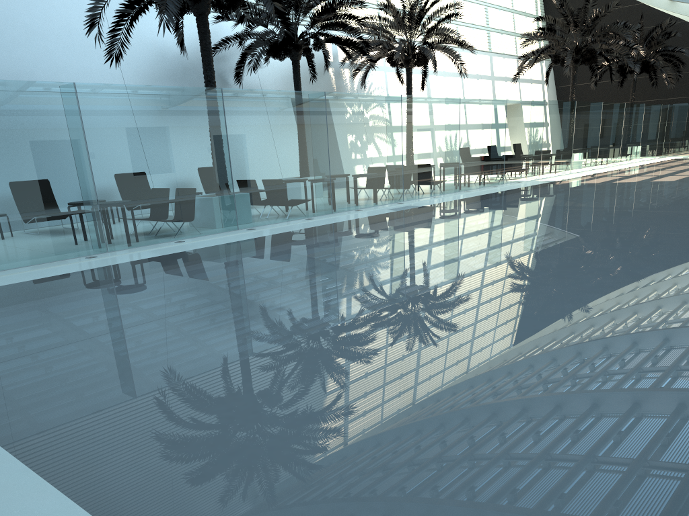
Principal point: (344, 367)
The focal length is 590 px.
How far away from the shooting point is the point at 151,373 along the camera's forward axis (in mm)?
4397

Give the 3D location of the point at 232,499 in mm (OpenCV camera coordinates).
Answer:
(-523, 619, 2737)

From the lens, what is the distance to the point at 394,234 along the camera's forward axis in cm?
1047

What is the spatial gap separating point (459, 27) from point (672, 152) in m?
13.6

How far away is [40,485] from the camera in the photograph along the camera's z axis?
2948 millimetres

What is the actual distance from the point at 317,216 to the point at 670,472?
11.7 m

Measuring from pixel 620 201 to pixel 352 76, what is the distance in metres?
13.7

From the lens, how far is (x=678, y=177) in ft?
62.7

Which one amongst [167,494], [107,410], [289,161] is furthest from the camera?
[289,161]

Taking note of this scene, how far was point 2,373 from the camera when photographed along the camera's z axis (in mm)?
4588

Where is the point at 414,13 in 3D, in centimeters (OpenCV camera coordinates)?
(252, -1282, 2122)

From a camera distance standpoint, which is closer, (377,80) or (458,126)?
(458,126)

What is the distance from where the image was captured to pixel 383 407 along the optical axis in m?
3.60

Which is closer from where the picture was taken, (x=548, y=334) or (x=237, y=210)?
(x=548, y=334)

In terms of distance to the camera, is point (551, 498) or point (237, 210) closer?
point (551, 498)

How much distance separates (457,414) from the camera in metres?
3.46

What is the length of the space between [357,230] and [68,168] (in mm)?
5048

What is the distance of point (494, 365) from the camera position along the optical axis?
4.16 m

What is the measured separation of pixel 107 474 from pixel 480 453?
6.29 ft

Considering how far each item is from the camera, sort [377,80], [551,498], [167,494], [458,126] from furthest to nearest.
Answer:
1. [377,80]
2. [458,126]
3. [167,494]
4. [551,498]

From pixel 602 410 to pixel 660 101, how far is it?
3669 centimetres

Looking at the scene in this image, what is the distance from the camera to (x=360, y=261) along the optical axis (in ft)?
27.1

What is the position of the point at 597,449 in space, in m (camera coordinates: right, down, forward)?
(1.29, 0.42, 2.98)
